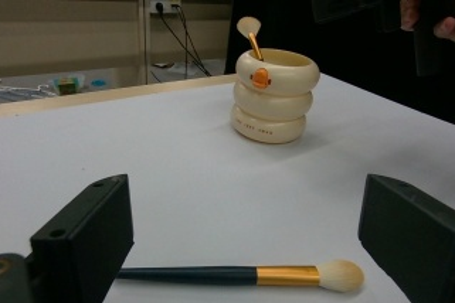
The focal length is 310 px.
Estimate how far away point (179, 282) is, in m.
0.219
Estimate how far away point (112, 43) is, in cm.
165.2
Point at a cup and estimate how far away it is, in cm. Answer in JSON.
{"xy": [278, 79], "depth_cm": 34.5}
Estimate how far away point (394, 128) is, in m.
0.491
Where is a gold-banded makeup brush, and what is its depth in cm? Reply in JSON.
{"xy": [336, 275], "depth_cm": 22.0}
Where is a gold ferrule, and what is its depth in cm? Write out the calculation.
Position in the image: (294, 275)
Opposite edges: (257, 276), (318, 276)
Apparent size = 318 - 257 = 61 px
Actual size ≈ 4.5 cm
Depth = focal length * actual size / apparent size = 310 * 4.5 / 61 = 22.9 cm
